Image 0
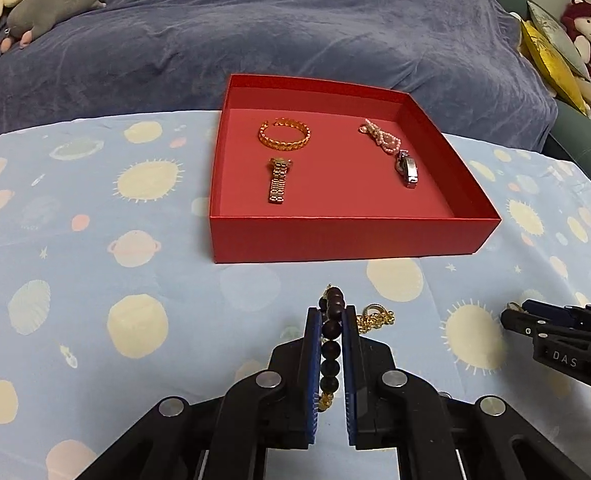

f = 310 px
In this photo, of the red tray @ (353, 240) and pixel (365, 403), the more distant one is the red tray @ (353, 240).
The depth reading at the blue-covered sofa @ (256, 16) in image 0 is 72.6 centimeters.
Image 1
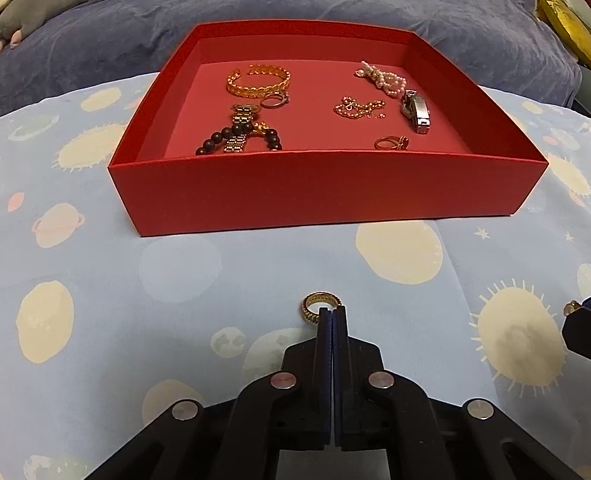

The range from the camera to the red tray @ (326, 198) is 15.2 centimeters.
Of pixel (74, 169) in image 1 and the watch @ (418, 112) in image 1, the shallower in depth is pixel (74, 169) in image 1.
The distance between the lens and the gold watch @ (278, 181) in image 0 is 29.0 centimeters.
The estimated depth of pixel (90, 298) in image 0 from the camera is 19.2 centimeters.
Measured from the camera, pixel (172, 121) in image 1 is 21.5 centimeters away.
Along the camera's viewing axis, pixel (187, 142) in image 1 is 20.8 centimeters out.
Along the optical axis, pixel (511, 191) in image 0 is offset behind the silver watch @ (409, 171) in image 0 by 5.2 centimeters.
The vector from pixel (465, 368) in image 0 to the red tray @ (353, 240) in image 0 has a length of 13.1 centimeters.
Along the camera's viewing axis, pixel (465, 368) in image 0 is 19.7 centimeters out.
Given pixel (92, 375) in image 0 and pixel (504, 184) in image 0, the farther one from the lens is pixel (504, 184) in image 0.
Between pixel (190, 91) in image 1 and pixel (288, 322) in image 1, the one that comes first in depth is pixel (288, 322) in image 1.
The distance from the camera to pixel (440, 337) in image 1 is 13.1 centimeters.
